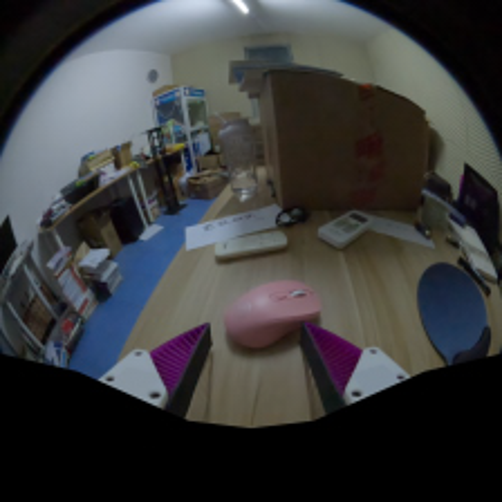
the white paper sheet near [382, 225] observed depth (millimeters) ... 351
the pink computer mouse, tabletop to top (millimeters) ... 38
